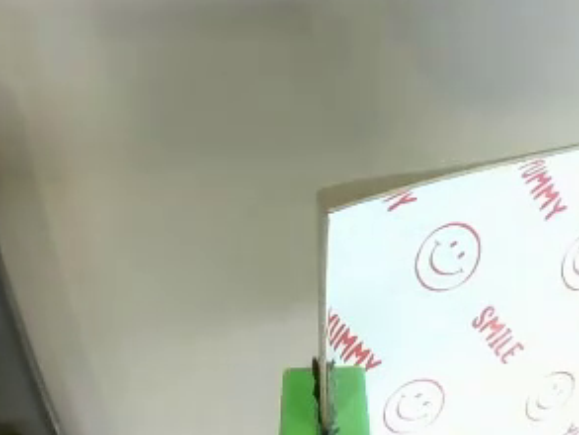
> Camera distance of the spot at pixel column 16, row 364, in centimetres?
34.8 cm
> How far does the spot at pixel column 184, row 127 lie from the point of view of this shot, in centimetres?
32.8 cm
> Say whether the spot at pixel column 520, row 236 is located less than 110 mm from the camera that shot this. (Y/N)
N
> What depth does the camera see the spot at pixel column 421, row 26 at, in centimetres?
32.7 cm
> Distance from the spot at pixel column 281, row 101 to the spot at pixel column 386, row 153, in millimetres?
58 mm
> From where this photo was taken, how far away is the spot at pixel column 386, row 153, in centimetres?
34.5 cm
